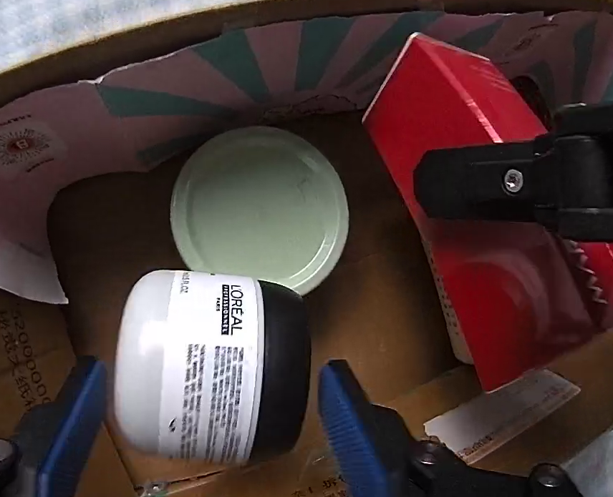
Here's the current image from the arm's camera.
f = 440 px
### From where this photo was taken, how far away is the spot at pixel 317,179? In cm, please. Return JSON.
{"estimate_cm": 16.9}

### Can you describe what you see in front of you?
I'm looking down into an open cardboard box with a torn pink and green striped lining. Inside are a white and black L'Oréal jar lying on its side, a pale green round object and a red box. Parts of a gripper, including two blue-padded fingers, show at the edges of the view.

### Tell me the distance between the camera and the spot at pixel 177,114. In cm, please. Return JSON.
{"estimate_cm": 14.9}

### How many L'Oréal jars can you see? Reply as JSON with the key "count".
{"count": 1}

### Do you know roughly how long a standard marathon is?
A standard marathon is about 42.2 kilometres long.

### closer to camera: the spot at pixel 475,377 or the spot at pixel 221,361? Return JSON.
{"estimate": "spot at pixel 221,361"}

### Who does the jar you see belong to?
I can't tell from the photo who owns the jar.

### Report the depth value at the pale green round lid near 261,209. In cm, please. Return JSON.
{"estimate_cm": 16.2}

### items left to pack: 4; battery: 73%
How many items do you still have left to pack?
I have 4 items left to pack.

